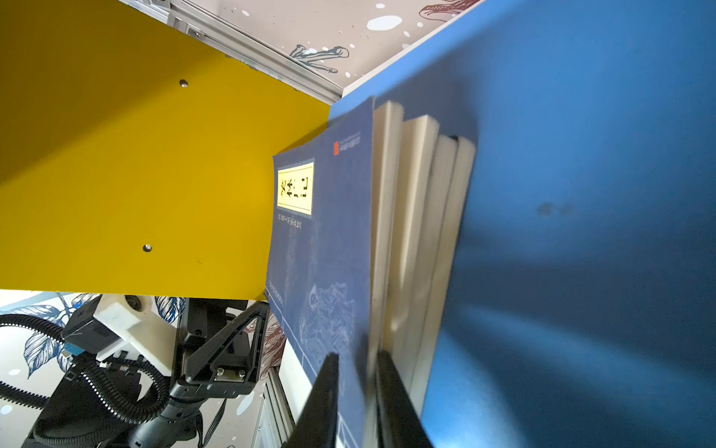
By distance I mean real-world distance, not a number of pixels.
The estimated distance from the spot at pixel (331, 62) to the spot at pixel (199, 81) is 42.5 cm.
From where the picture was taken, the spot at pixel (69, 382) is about 22.5 cm away.
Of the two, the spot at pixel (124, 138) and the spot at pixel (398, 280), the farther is the spot at pixel (124, 138).
